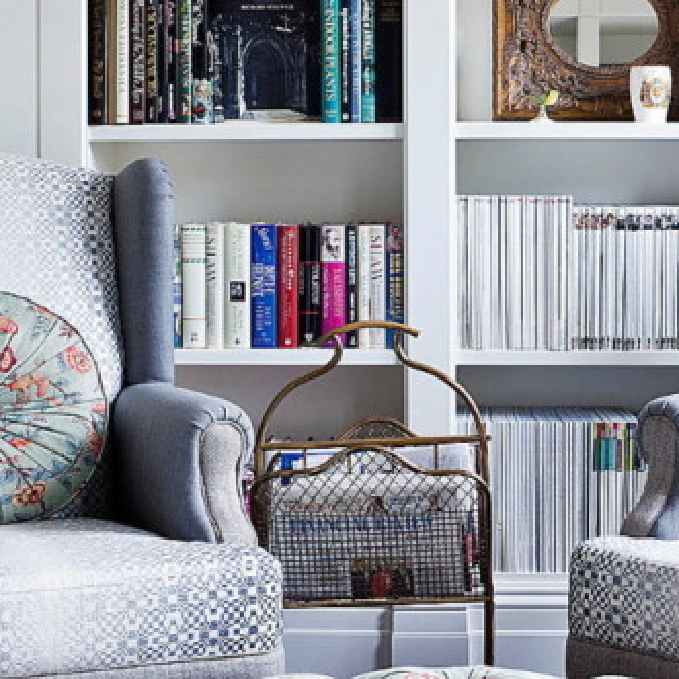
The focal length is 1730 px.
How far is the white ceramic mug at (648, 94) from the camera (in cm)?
328.3
